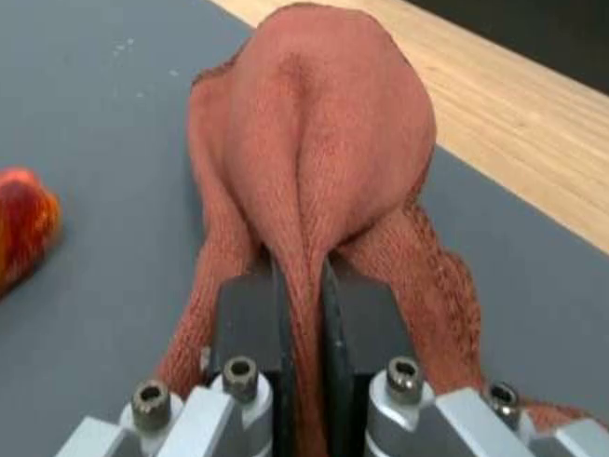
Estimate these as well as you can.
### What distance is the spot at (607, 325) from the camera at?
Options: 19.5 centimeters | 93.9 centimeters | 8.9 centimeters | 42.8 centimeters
19.5 centimeters

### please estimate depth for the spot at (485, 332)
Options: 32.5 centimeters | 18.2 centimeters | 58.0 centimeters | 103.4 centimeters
18.2 centimeters

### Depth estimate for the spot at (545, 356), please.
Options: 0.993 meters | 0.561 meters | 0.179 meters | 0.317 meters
0.179 meters

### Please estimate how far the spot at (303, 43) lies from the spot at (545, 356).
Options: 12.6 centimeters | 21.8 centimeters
12.6 centimeters

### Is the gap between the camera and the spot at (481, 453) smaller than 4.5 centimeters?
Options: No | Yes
No

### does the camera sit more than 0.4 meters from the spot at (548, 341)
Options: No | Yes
No

